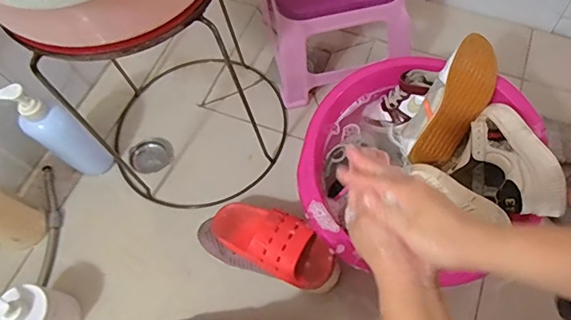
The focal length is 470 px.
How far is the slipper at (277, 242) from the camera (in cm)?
77.7
